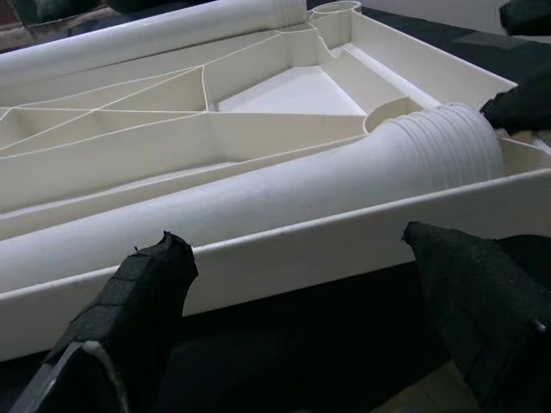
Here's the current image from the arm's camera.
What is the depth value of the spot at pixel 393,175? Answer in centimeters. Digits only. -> 12.4
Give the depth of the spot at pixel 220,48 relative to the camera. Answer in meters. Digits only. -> 0.330
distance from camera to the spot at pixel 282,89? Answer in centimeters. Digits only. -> 30.3
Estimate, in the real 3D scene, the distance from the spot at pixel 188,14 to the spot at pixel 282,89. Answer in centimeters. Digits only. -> 10.9
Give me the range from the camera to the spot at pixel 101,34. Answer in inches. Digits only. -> 12.4
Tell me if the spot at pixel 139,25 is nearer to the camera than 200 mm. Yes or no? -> No
